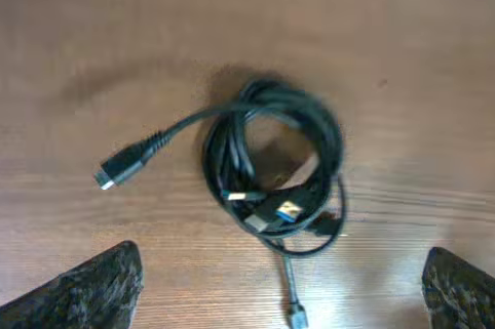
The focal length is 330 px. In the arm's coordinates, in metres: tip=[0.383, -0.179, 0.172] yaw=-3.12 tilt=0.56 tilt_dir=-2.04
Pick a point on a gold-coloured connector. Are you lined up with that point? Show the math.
Gold-coloured connector: pixel (287, 209)
Spot straight below the gripper: (224, 194)
Error right in the image ≈ 0.048 m
Error up in the image ≈ -0.012 m
Image right, in the arm's axes = (cos(yaw), sin(yaw)) = (cos(-3.12), sin(-3.12)) = (-1.000, -0.022)
Image up, in the arm's axes = (-sin(yaw), cos(yaw)) = (0.022, -1.000)
Move = error right * image right + error up * image up = 0.048 * (-1.000, -0.022) + (-0.012) * (0.022, -1.000) = (-0.048, 0.011) m
New position = tip + move = (0.383, -0.179) + (-0.048, 0.011) = (0.335, -0.168) m
Distance to move = sqrt((-0.048)^2 + 0.011^2) = 0.049 m
Lined up (within 0.02 m)? 0.049 >= 0.02, so no
